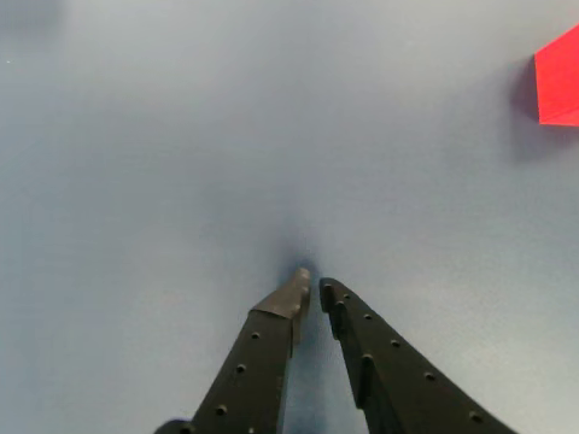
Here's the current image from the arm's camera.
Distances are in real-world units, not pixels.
Q1. Checking: how far is the spot at pixel x=224, y=270 from the spot at pixel x=44, y=369?
A1. About 4.0 in.

Q2. How far off is the spot at pixel x=136, y=66 from whoever took this picture?
A2. About 5.8 in.

Q3. How far off is the spot at pixel x=136, y=66 from the spot at pixel x=454, y=192?
A3. About 6.7 in.

Q4. From the camera, how far is the spot at pixel x=454, y=192?
A4. About 5.6 in.

